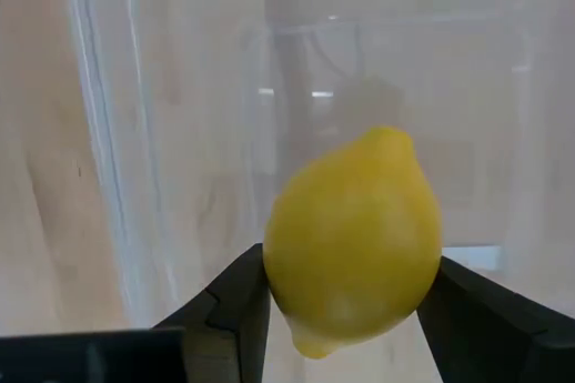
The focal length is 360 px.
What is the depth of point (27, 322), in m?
0.219
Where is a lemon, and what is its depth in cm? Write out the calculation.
Location: (354, 240)
Opposite edges: (318, 158), (388, 330)
Span in the image = √((388 − 318)² + (330 − 158)²) = 186 px
Real span ≈ 4.4 cm
Depth = focal length × real span ÷ span in the image = 360 × 4.4 ÷ 186 = 8.5 cm
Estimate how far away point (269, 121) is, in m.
0.165
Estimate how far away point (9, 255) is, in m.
0.208
